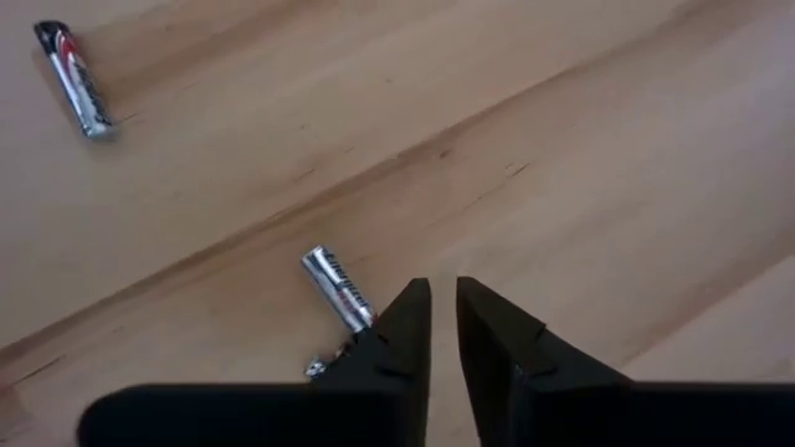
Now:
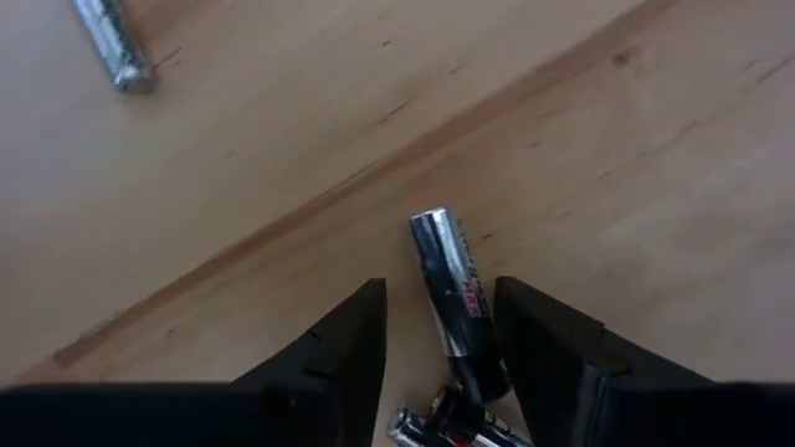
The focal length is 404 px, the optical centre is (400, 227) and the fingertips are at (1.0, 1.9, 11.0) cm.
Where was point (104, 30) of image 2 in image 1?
[81, 95]
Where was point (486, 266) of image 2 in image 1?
[360, 278]
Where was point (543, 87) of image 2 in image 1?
[398, 168]
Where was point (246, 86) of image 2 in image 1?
[194, 146]
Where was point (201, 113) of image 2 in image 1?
[156, 162]
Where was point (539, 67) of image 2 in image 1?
[398, 155]
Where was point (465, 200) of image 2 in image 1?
[344, 237]
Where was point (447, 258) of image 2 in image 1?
[329, 276]
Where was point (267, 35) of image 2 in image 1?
[214, 112]
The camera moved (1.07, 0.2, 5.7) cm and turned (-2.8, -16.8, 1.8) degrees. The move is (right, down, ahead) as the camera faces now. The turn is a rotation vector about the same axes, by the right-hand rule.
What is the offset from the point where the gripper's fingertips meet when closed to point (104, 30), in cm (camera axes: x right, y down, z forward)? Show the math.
In image 1: (81, 95)
Lens distortion: small
Without the rotation = (81, 95) rotated by (2.8, 16.8, -1.8) degrees = (234, 103)
Disparity in x = 234 - 104 = 130 px
Pixels from centre = 234 - 400 = -166 px
Depth = (focal length * move right - pixels from centre * move ahead) / disparity = (404 * 1.07 - (-166) * 5.7) / 130 = (432.28 - (-946.2)) / 130 = 1378.48 / 130 = 10.6 cm
Right of the camera = (x - centre x) * depth / focal length = (104 - 400) * 10.6 / 404 = -7.8 cm
Down from the camera = (y - centre y) * depth / focal length = (30 - 227) * 10.6 / 404 = -5.2 cm
Offset = (right, down, depth) - fingertips = (-7.8, -5.2, 10.6) - (1.0, 1.9, 11.0) = (-8.8, -7.1, -0.4) cm
Between the fingers? no
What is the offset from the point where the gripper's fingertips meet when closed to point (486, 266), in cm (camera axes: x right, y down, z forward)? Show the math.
In image 1: (360, 278)
Lens distortion: small
Without the rotation = (360, 278) rotated by (2.8, 16.8, -1.8) degrees = (481, 258)
Disparity in y = 258 - 266 = -8 px, too small to triangulate
Depth by eye: about 10.6 cm
Right of the camera = (x - centre x) * depth / focal length = (486 - 400) * 10.6 / 404 = 2.3 cm
Down from the camera = (y - centre y) * depth / focal length = (266 - 227) * 10.6 / 404 = 1.0 cm
Offset = (right, down, depth) - fingertips = (2.3, 1.0, 10.6) - (1.0, 1.9, 11.0) = (1.3, -0.9, -0.4) cm
Between the fingers? yes
